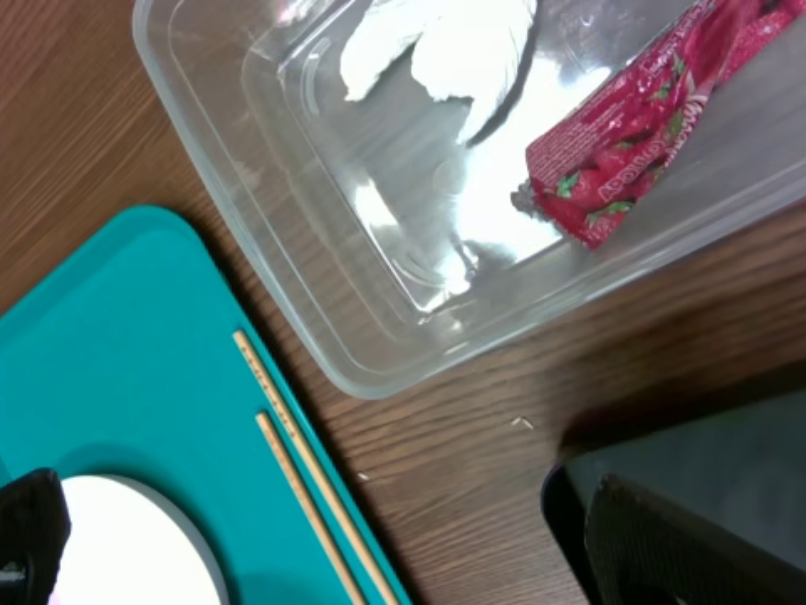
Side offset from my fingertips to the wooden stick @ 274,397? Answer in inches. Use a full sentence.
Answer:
Centering the tool tip on the wooden stick @ 274,397 calls for a sideways translation of 1.2 inches left.
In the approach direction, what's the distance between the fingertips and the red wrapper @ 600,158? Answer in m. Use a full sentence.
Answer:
To be level with the red wrapper @ 600,158, the gripper must still advance 0.149 metres.
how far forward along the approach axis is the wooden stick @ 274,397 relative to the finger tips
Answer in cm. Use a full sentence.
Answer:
Moving straight along its axis, the tool tip reaches the level of the wooden stick @ 274,397 after 20.4 centimetres.
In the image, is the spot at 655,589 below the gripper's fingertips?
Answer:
Yes.
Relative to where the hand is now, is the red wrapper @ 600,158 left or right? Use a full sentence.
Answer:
With respect to the fingers, the red wrapper @ 600,158 is located on the right.
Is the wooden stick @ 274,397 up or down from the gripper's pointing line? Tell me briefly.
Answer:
It's down.
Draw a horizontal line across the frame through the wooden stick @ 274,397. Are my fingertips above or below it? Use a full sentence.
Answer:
In the frame, the fingertips are below the wooden stick @ 274,397.
